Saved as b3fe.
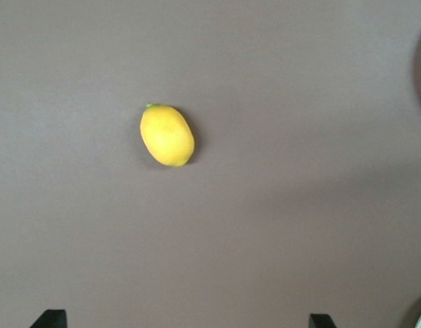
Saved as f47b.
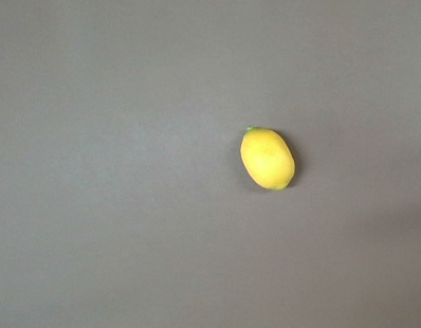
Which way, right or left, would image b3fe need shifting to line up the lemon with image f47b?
Right
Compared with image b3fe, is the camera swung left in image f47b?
Yes
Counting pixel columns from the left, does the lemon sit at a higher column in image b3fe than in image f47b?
No
